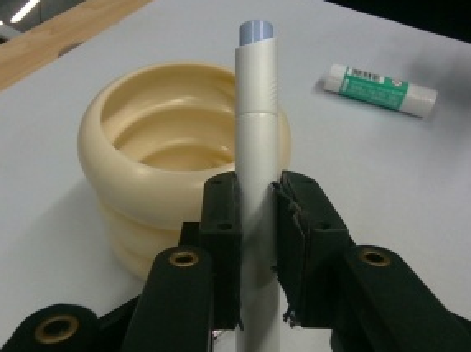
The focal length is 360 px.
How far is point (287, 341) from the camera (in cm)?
20.2
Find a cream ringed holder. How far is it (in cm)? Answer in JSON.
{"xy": [155, 148], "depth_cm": 23.4}
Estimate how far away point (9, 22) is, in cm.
154.0
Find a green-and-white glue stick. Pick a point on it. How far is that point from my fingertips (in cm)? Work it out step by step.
Where the fingertips would meet: at (254, 215), depth: about 11.4 cm
Green-and-white glue stick: at (381, 89), depth: about 32.1 cm
Forward = object depth - fingertip depth = 32.1 - 11.4 = 20.7 cm
Right of the fingertips: about 13.2 cm
Down from the fingertips: about -10.0 cm
Distance = sqrt(forward^2 + right^2 + down^2) = sqrt(20.7^2 + 13.2^2 + (-10.0)^2) = 26.5 cm
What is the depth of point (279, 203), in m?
0.09
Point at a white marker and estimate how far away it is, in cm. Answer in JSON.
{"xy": [256, 117], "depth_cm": 9.2}
